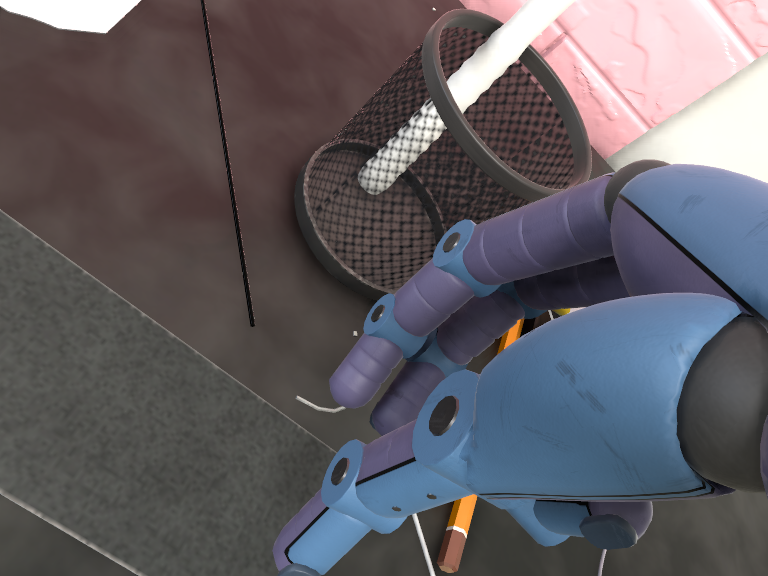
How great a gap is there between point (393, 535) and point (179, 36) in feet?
0.75

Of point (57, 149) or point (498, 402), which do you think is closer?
point (498, 402)

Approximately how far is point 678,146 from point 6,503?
46.6cm

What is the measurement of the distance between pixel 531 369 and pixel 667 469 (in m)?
0.02

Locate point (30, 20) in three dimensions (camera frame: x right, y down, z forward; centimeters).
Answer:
(-13.4, -10.1, 24.8)

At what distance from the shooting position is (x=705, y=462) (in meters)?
0.08

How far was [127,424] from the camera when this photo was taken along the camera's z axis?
8.16 inches

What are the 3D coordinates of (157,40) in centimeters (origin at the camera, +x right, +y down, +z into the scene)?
(-9.7, -10.6, 28.1)

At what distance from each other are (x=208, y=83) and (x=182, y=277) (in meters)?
0.10

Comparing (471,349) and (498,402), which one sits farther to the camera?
(471,349)

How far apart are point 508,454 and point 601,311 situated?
0.03 meters

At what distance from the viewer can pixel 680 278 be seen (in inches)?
3.81

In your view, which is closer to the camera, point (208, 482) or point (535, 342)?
point (535, 342)

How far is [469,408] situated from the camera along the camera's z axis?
121mm

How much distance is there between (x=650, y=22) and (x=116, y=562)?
42.8 cm

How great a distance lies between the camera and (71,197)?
0.749ft

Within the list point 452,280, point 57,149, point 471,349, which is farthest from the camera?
point 57,149

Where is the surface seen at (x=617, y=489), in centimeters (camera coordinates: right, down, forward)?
(3.3, 2.9, 9.3)

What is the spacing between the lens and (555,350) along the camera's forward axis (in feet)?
0.32

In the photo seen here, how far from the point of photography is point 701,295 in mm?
89

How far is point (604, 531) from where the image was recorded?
128 mm

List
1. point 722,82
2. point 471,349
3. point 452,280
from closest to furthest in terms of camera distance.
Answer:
point 452,280 < point 471,349 < point 722,82

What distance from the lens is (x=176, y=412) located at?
0.22 m
